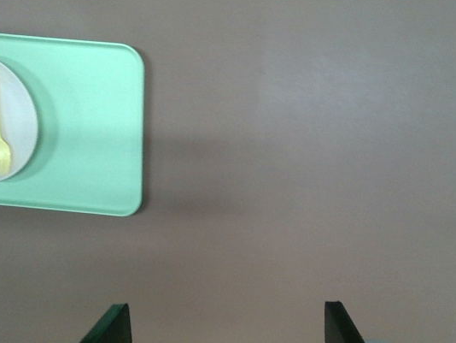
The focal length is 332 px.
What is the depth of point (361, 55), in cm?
47.8
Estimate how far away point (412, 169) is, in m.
0.51
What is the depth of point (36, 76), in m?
0.50
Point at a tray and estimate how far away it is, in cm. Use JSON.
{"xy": [85, 126], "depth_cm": 51.6}
